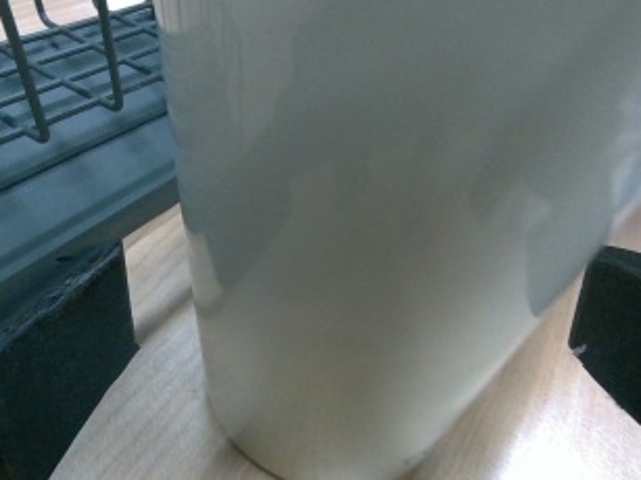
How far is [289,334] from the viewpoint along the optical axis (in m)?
0.08

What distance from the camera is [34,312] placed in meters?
0.06

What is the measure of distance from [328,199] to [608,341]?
58 millimetres

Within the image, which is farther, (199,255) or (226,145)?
(199,255)

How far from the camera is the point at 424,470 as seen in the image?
0.12 m

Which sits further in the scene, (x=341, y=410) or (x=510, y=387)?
(x=510, y=387)

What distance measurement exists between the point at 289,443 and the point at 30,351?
65 millimetres

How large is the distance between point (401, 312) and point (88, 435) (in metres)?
0.10

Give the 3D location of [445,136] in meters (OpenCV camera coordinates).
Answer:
(0.015, -0.012, 0.054)

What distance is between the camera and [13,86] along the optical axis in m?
0.17

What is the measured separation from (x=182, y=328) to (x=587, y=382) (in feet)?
0.45

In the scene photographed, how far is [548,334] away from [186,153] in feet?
0.48

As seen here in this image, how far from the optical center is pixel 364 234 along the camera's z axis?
0.06 meters

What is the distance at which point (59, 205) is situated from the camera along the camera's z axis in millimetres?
154

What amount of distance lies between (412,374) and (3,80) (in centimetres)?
18.9

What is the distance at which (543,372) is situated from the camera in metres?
0.15

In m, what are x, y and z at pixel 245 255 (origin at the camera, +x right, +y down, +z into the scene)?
(-0.013, 0.003, 0.075)

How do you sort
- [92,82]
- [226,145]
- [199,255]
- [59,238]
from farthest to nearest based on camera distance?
[92,82], [59,238], [199,255], [226,145]

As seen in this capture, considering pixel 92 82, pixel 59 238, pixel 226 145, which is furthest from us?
pixel 92 82

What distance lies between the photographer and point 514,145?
0.06 m

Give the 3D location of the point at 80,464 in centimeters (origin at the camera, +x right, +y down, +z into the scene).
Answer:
(-6.3, 5.8, 11.5)

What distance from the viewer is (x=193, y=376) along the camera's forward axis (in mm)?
136
